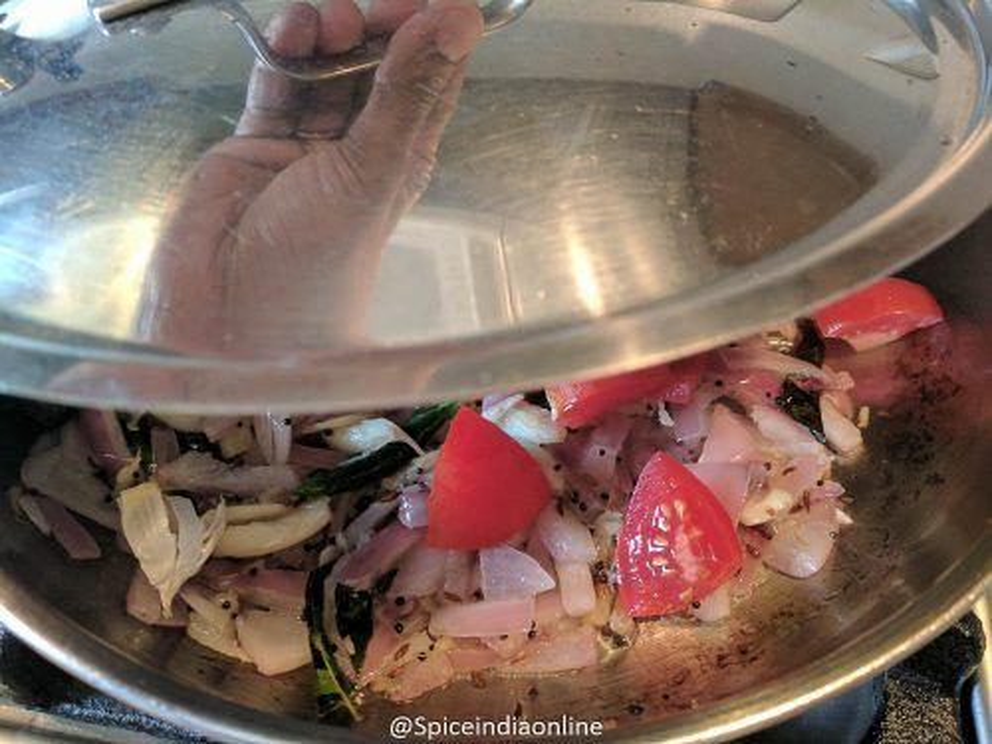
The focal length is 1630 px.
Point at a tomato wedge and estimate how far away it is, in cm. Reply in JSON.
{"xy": [673, 542], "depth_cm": 39.9}
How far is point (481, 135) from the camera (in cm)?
35.8
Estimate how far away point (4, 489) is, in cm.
41.7
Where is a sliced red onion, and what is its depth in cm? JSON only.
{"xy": [225, 477], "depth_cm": 42.5}
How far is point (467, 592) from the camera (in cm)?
40.9
